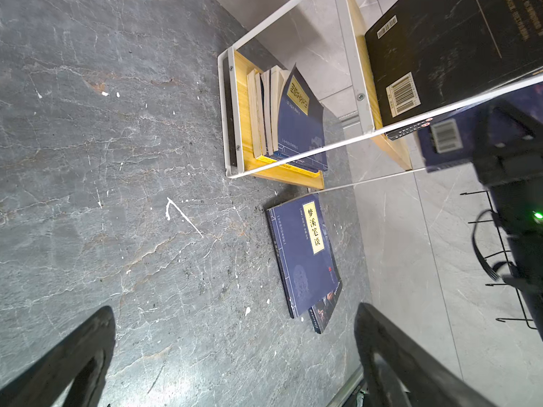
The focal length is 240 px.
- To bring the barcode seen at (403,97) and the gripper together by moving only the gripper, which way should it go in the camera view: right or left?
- Right.
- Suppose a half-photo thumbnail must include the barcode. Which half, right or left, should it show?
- Right.
